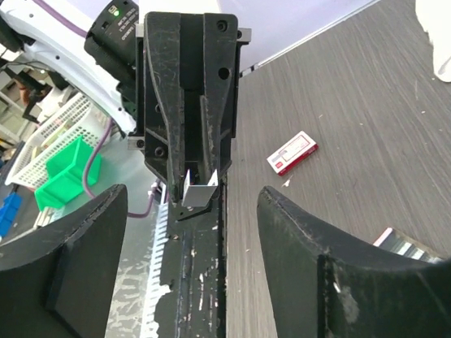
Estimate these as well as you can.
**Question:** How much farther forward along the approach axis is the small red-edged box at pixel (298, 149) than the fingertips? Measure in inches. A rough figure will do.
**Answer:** It's 9 in.

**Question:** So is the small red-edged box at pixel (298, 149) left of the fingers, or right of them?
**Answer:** Right, I think.

